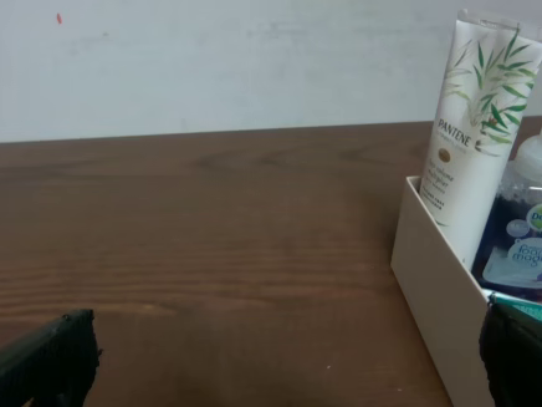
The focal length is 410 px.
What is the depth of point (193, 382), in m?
0.27
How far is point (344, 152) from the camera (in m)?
0.56
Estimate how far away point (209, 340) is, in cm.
29.3
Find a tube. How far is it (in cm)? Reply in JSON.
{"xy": [497, 50], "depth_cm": 22.3}
